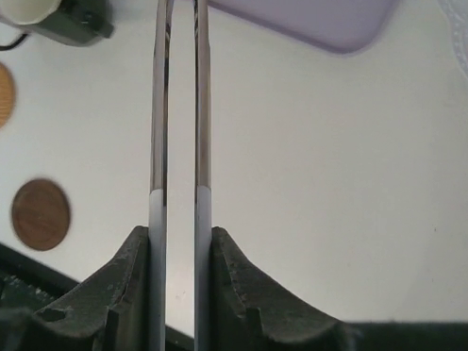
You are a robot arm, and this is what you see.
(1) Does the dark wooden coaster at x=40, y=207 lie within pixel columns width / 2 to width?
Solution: no
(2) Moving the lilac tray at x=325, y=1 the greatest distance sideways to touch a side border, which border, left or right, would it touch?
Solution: left
